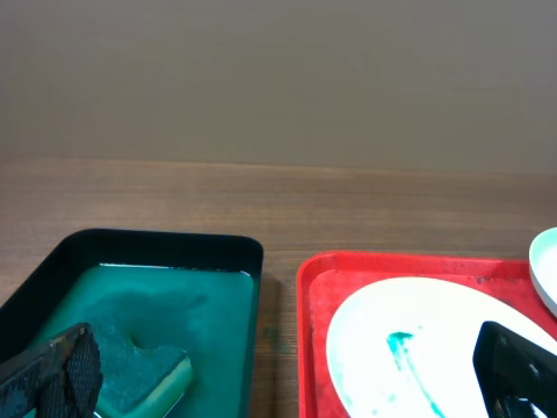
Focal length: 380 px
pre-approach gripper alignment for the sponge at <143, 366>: 93 mm left, 125 mm down
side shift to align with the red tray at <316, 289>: 26 mm right
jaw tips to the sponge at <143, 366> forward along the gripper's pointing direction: 102 mm
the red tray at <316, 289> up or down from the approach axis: down
